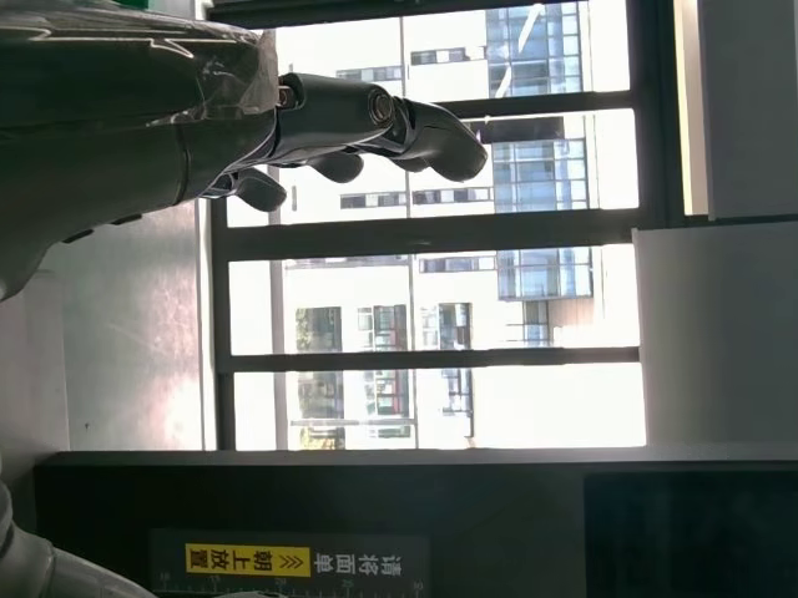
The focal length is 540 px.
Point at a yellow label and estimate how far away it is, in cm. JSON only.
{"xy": [288, 563], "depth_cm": 35.2}
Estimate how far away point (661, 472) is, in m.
0.325
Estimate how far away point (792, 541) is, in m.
0.313
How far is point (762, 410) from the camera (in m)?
1.572
